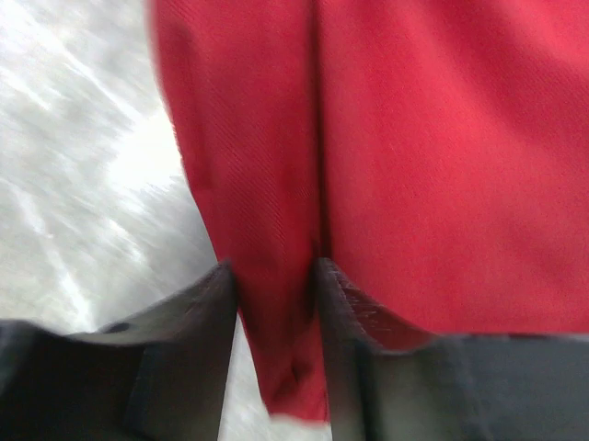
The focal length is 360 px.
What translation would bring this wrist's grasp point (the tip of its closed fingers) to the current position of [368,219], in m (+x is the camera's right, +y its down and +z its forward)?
(0.038, -0.019, 0.006)

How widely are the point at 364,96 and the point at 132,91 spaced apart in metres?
0.102

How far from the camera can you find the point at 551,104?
15.8 centimetres

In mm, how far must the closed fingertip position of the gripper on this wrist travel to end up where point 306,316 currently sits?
25

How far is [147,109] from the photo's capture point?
0.529ft

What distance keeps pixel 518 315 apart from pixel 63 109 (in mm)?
236

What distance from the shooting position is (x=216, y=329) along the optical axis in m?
0.103

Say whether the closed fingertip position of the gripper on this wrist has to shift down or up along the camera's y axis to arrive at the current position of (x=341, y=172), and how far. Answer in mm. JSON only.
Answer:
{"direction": "up", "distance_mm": 39}

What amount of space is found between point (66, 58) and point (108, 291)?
10.7 cm

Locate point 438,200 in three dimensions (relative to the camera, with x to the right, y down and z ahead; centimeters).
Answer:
(6.5, -1.0, 16.1)

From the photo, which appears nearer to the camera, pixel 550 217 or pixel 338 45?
pixel 338 45

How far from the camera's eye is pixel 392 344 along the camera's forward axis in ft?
0.217

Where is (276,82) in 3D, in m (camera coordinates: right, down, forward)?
(-0.006, -0.053, 0.136)

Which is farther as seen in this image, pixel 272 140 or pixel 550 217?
pixel 550 217

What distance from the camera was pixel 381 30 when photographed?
14.4 cm

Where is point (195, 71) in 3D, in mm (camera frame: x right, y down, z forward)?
(-36, -56, 133)

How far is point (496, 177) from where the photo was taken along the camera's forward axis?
0.538ft

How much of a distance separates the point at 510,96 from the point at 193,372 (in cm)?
16.8

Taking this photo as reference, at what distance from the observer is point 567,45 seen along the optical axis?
15.1cm

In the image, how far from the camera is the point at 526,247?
0.564 ft

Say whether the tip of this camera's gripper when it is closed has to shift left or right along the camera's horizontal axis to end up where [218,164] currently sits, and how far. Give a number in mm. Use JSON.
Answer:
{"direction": "left", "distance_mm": 22}

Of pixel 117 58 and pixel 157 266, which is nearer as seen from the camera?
pixel 117 58

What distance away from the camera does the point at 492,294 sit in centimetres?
17.6

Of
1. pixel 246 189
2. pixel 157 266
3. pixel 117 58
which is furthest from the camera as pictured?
pixel 157 266

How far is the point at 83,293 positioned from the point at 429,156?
176mm

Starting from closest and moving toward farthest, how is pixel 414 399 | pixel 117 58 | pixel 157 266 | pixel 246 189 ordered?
pixel 414 399, pixel 246 189, pixel 117 58, pixel 157 266

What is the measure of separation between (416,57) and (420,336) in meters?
0.124
